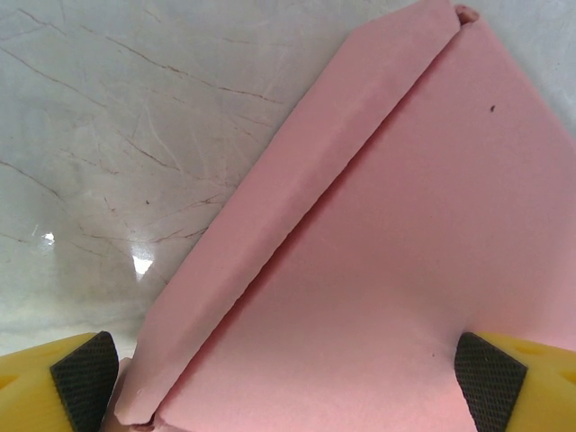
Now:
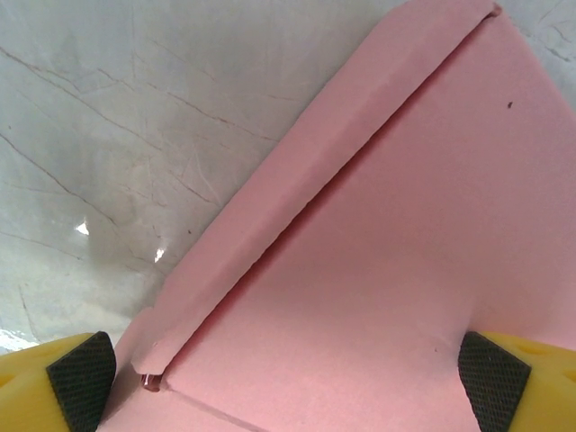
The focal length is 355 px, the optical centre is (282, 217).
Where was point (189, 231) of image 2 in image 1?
[147, 202]
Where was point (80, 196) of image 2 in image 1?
[14, 166]
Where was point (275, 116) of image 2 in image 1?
[233, 63]
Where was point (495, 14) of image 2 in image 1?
moved
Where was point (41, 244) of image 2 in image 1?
out of view
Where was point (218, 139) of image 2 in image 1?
[170, 92]
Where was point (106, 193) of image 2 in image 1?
[46, 161]
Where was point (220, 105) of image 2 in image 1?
[170, 52]
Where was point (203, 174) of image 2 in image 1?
[157, 133]
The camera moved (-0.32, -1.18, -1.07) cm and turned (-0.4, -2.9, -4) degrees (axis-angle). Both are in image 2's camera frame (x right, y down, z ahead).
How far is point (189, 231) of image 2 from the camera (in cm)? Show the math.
Same point in image 1: (147, 202)
Lens distortion: small
Without the rotation = (147, 202) rotated by (0.4, 2.9, 4) degrees = (169, 191)
Shift in y = 191 - 231 = -40 px
Pixels from centre = 191 - 217 = -26 px
Depth = (focal length * move down - pixels from centre * move ahead) / shift = (355 * (-1.18) - (-26) * (-1.07)) / (-40) = (-418.9 - 27.82) / (-40) = -446.72 / (-40) = 11.2 cm
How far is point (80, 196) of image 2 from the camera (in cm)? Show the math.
Same point in image 1: (14, 166)
Lens distortion: small
Without the rotation = (14, 166) rotated by (0.4, 2.9, 4) degrees = (45, 148)
Shift in y = 148 - 196 = -48 px
Pixels from centre = 148 - 217 = -69 px
Depth = (focal length * move down - pixels from centre * move ahead) / shift = (355 * (-1.18) - (-69) * (-1.07)) / (-48) = (-418.9 - 73.83) / (-48) = -492.73 / (-48) = 10.3 cm
